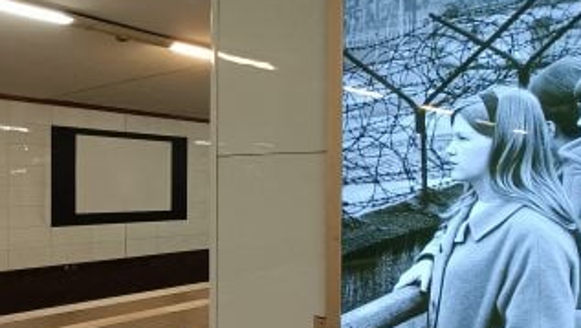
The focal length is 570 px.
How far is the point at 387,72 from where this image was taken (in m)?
1.51

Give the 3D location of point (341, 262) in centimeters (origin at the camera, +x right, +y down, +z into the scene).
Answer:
(12, 26, 152)

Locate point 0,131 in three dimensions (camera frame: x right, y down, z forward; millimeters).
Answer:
(-4213, -502, 7612)

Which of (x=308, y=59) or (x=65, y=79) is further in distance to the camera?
(x=65, y=79)

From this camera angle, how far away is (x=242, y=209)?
1723mm

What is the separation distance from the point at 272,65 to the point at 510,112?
2.07 feet

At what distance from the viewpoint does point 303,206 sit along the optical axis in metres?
1.61

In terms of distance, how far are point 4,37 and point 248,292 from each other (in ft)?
14.2

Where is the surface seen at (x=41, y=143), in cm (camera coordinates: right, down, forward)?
(-384, -33, 819)

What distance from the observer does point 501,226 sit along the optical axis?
1339mm

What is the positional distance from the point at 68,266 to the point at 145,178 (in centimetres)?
234

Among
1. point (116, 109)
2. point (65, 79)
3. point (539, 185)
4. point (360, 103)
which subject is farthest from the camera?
point (116, 109)

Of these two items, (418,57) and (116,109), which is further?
(116,109)

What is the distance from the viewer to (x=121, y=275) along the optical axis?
31.1 feet

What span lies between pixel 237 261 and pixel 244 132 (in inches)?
15.4

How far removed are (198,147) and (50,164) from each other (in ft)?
11.8

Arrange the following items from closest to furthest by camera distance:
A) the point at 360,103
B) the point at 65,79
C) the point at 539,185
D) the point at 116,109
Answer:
the point at 539,185
the point at 360,103
the point at 65,79
the point at 116,109

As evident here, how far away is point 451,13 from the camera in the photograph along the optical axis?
4.71ft

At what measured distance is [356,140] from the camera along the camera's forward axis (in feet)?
5.00

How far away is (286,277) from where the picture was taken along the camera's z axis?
163 cm

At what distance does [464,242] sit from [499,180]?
0.52 feet

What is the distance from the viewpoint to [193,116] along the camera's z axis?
10.9 metres

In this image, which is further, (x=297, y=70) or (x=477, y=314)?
(x=297, y=70)
